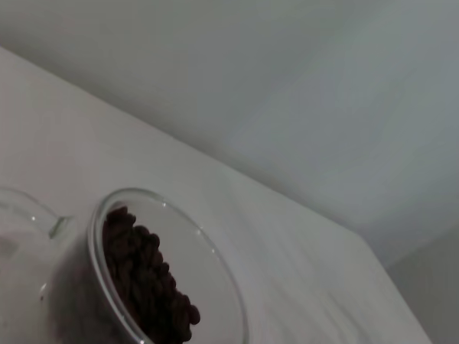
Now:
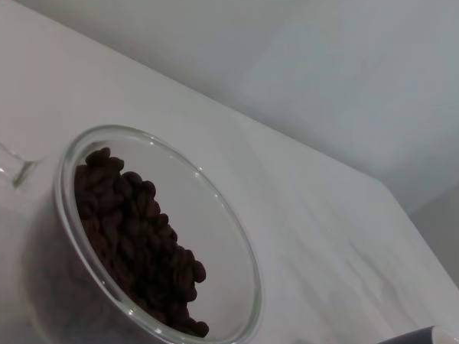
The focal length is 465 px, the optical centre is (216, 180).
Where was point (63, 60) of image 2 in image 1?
[76, 118]
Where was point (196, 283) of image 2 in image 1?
[191, 324]
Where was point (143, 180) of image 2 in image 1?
[150, 233]
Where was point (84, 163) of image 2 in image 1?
[106, 219]
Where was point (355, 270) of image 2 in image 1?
[333, 320]
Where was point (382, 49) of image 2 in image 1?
[361, 115]
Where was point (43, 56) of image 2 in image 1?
[59, 114]
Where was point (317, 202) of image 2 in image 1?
[299, 253]
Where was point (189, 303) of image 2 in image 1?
[184, 342]
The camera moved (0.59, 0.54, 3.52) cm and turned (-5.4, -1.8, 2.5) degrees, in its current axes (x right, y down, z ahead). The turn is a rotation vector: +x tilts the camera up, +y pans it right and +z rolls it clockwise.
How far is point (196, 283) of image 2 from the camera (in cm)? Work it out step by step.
In image 1: (191, 324)
Lens distortion: small
With the camera's turn undone = (191, 324) rotated by (5.4, 1.8, -2.5) degrees = (211, 278)
Parallax in x = 211 - 196 = 15 px
Pixels from centre = 211 - 216 = -5 px
Depth = (focal length * move right - pixels from centre * move ahead) / parallax = (465 * 0.59 - (-5) * 3.52) / 15 = (274.35 - (-17.6)) / 15 = 291.95 / 15 = 19.5 cm
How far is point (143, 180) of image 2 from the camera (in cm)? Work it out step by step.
In image 1: (150, 233)
Lens distortion: small
With the camera's turn undone = (150, 233) rotated by (5.4, 1.8, -2.5) degrees = (167, 191)
Parallax in x = 167 - 143 = 24 px
Pixels from centre = 167 - 216 = -49 px
Depth = (focal length * move right - pixels from centre * move ahead) / parallax = (465 * 0.59 - (-49) * 3.52) / 24 = (274.35 - (-172.48)) / 24 = 446.83 / 24 = 18.6 cm
